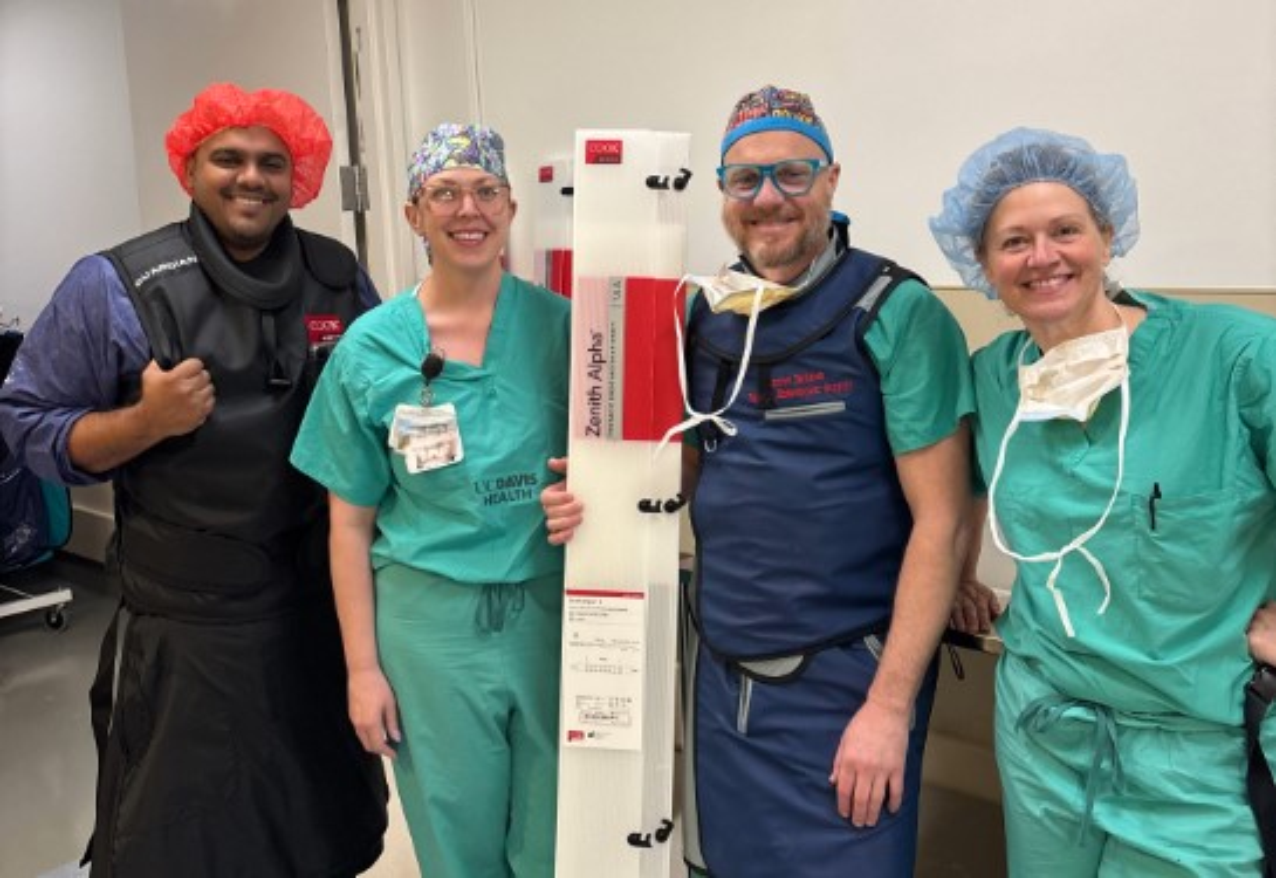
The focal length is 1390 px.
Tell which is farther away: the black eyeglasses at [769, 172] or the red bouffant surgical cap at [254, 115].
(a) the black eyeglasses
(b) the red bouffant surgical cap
b
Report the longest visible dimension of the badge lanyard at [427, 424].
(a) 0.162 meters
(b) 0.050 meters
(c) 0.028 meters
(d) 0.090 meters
a
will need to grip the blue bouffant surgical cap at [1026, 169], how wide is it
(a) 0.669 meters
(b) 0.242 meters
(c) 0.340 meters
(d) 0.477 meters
b
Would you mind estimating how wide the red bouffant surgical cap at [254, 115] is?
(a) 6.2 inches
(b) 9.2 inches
b
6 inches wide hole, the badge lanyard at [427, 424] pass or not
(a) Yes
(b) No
a
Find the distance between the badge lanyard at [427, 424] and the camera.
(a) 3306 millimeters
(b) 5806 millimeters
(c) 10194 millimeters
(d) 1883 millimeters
d
